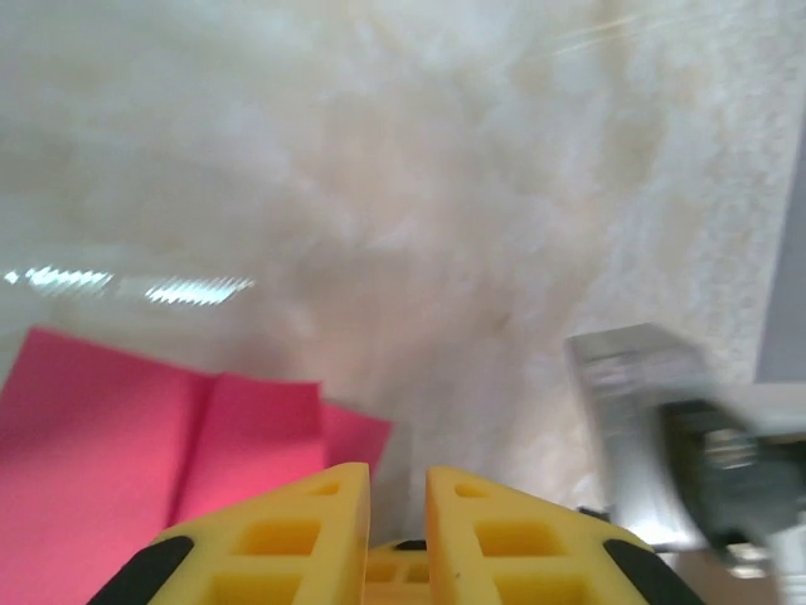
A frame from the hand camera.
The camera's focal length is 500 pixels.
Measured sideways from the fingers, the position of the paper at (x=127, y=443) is 5.8 centimeters to the left.
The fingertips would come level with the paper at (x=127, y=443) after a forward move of 1.2 centimeters.
